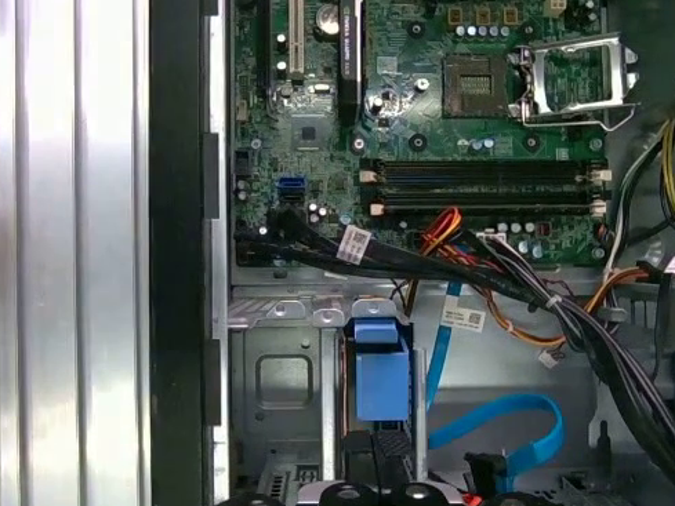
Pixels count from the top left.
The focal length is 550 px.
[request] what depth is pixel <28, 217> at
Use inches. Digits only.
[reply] 14.6
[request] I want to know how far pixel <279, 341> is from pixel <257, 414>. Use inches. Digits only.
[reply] 2.0
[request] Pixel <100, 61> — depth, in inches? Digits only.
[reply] 14.7
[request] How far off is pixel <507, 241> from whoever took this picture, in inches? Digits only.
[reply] 14.0
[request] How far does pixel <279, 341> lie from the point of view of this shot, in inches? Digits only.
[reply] 14.6
